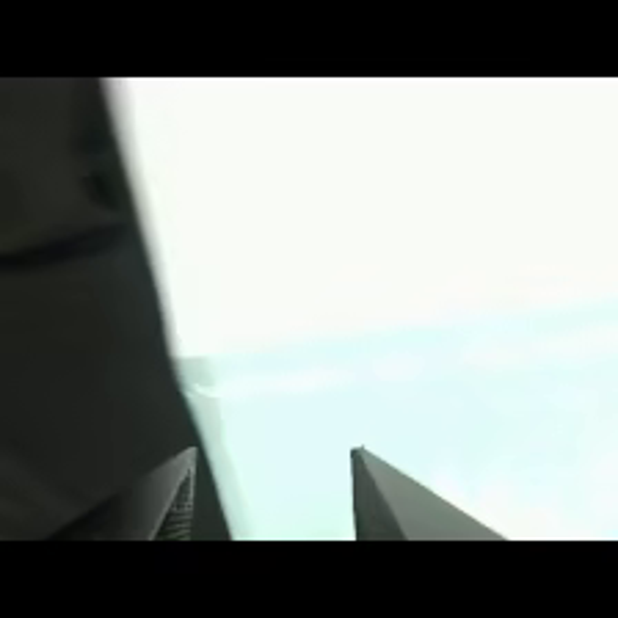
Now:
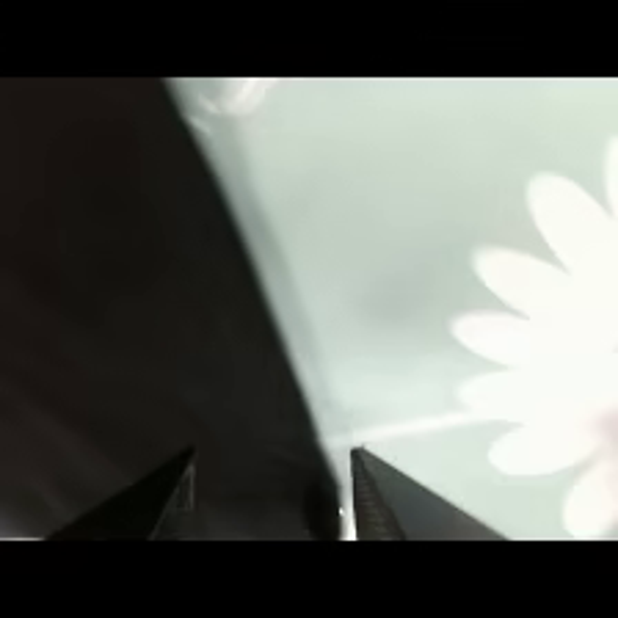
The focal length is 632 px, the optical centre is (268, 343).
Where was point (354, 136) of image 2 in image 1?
[306, 408]
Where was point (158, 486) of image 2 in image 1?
on the gripper
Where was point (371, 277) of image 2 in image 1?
[302, 481]
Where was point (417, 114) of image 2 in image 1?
[347, 408]
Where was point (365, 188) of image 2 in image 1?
[308, 436]
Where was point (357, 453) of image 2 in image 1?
on the gripper
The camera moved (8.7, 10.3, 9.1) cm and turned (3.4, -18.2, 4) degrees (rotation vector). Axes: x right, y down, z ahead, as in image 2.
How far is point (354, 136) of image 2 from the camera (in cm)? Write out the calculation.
Same point in image 1: (306, 408)
Lens distortion: small
Without the rotation = (306, 408) rotated by (-3.4, 18.2, -4) degrees = (526, 442)
Shift in y = 442 - 136 = 306 px
Pixels from centre = 442 - 343 = 99 px
Depth = (focal length × move down - pixels from centre × move ahead) / shift = (632 × 10.3 - 99 × 9.1) / 306 = (6509.6 - 900.9) / 306 = 5608.7 / 306 = 18.3 cm
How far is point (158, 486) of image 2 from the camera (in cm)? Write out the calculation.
Same point in image 1: it moves with the camera, so can't triangulate
Depth ≈ 16.0 cm
